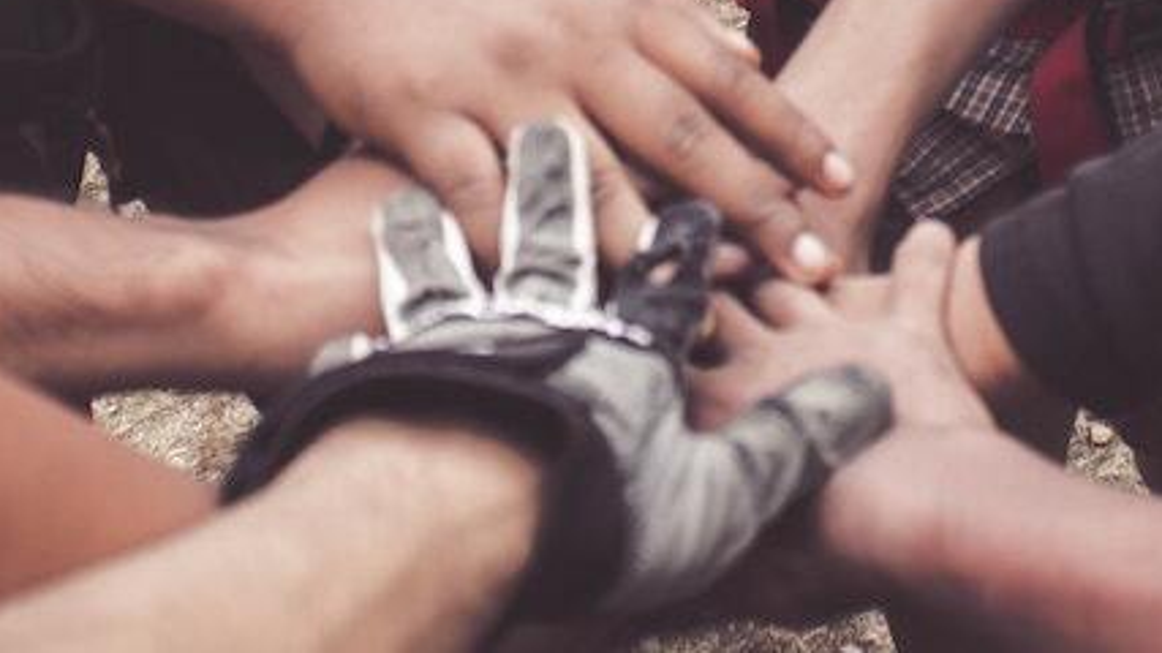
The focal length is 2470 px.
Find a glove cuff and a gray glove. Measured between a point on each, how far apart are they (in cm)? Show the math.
Glove cuff: pixel (477, 401), depth ≈ 74.7 cm
Gray glove: pixel (581, 387), depth ≈ 76.4 cm
Difference across the image ≈ 3.1 cm
Depth difference = 76.4 − 74.7 = 1.7 cm
Distance = √(difference across the image² + depth difference²) = √(3.1² + 1.7²) = 3.5 cm
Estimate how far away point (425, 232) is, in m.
0.897
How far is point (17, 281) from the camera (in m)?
0.848
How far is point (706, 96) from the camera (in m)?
0.921
